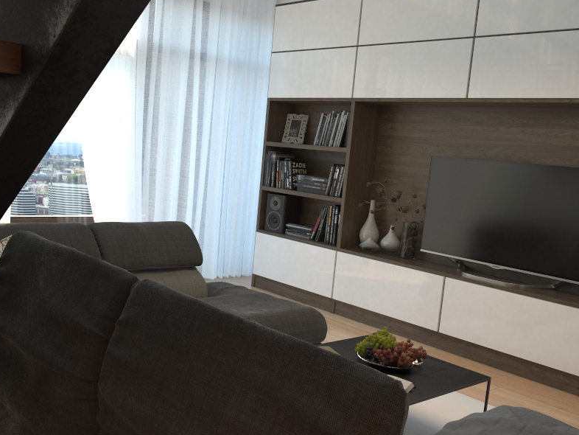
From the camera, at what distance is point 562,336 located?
384cm

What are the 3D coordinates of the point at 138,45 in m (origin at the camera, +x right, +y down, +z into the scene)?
(-1.21, -1.37, 5.22)

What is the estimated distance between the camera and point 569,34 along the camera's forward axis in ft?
12.5

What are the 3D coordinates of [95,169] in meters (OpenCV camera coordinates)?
(-1.48, -0.37, 4.96)

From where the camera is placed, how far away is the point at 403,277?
4.68 m

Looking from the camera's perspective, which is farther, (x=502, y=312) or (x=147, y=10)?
(x=147, y=10)

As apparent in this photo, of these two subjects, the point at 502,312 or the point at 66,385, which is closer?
the point at 66,385

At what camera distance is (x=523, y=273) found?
14.3 ft

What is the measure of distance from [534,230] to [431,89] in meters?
1.17

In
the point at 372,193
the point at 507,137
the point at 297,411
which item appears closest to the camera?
the point at 297,411

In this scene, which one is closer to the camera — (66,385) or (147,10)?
(66,385)

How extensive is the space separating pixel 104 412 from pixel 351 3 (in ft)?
14.5

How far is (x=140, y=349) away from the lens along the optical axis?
3.72ft

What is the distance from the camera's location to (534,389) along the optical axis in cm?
384

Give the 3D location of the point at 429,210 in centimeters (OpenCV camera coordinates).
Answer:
(101, -5, 475)

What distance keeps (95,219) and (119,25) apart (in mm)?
4104

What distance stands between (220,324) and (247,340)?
0.07 meters

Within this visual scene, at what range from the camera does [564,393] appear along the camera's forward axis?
3.83 meters

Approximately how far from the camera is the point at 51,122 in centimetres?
118

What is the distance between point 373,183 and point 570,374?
2.12 metres

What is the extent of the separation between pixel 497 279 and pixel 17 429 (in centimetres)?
354

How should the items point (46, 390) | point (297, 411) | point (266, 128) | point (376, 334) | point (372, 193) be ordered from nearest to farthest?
1. point (297, 411)
2. point (46, 390)
3. point (376, 334)
4. point (372, 193)
5. point (266, 128)

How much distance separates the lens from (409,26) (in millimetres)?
4640
